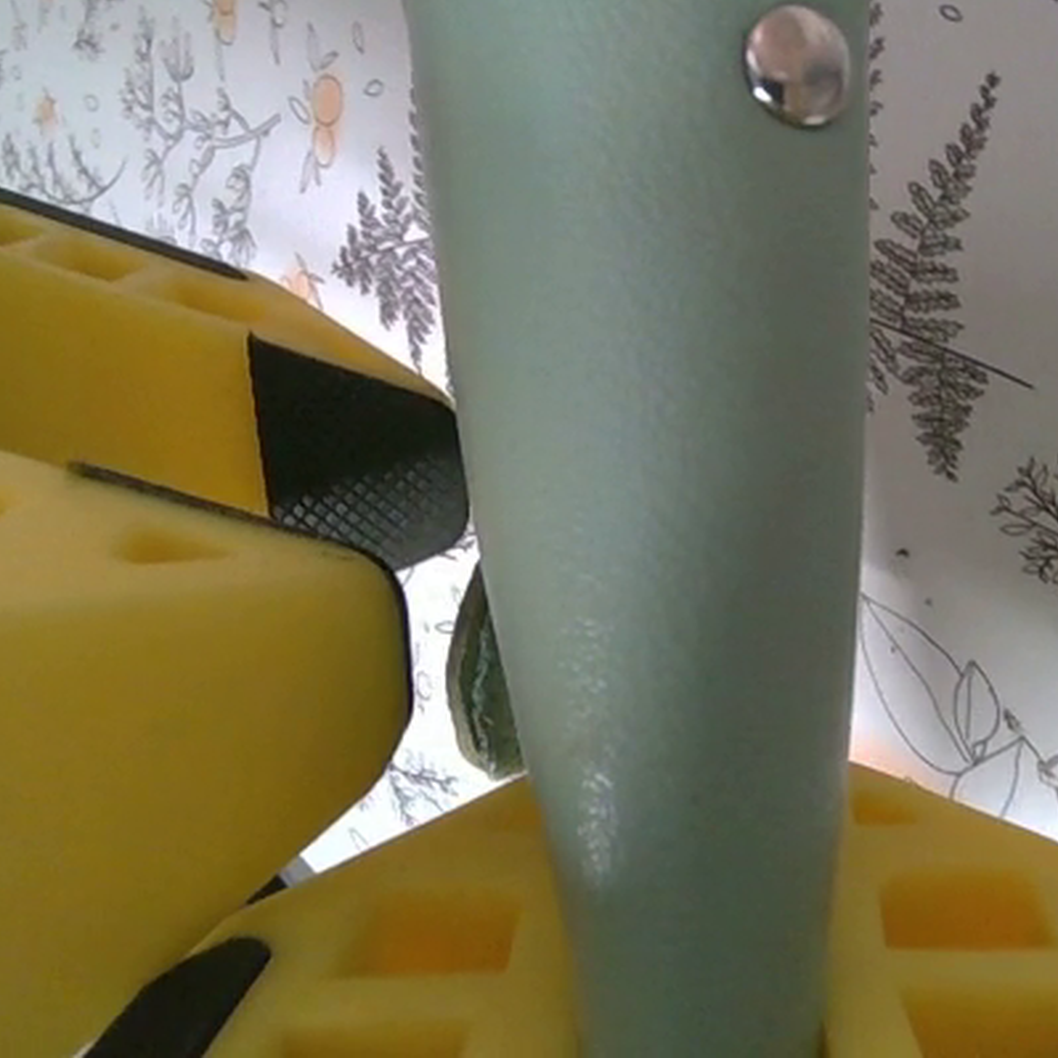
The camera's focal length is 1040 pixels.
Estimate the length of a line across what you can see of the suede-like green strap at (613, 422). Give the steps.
Physical span ≈ 2.3 cm
Edges: (460, 422), (860, 422)
Apparent span = 860 − 460 = 400 px
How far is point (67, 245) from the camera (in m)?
0.11
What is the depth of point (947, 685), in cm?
13.6
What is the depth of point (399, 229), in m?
0.21
